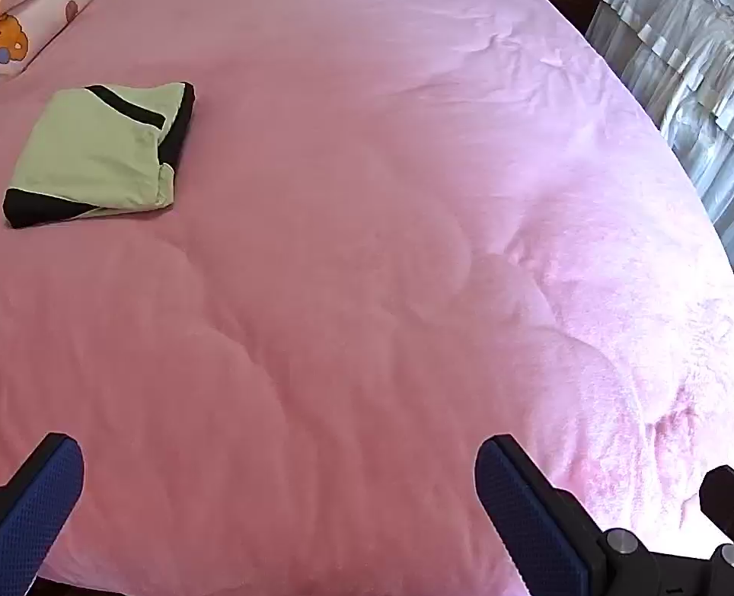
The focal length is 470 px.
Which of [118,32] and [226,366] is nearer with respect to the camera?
[226,366]

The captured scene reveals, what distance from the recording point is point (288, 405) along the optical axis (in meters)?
0.488

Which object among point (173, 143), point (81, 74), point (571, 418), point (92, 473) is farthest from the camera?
point (81, 74)

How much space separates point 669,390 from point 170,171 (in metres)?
0.784

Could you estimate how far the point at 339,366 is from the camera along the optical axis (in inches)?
20.46

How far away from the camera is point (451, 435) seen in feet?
1.595

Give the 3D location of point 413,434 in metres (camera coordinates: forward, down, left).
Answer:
(0.484, 0.143, -0.053)

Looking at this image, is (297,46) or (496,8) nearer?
(297,46)

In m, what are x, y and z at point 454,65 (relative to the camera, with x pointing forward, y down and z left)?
(0.943, -0.508, -0.213)

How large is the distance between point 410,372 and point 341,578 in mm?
236

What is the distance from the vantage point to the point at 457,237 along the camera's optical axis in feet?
2.137

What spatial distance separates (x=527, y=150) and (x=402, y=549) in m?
0.667

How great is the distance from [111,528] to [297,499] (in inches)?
7.72

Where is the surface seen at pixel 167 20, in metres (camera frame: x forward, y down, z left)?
(1.018, -0.758, 0.496)

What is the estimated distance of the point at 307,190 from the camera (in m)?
0.667

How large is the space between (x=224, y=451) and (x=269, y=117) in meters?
0.570

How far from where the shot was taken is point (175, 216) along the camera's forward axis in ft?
2.024

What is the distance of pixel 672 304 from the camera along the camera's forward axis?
0.630 metres

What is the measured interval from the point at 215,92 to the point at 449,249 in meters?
0.537

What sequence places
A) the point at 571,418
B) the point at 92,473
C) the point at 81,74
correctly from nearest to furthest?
the point at 92,473 < the point at 571,418 < the point at 81,74

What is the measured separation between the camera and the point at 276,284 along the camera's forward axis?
0.571m

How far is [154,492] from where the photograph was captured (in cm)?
41.1

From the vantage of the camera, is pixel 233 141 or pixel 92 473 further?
pixel 233 141
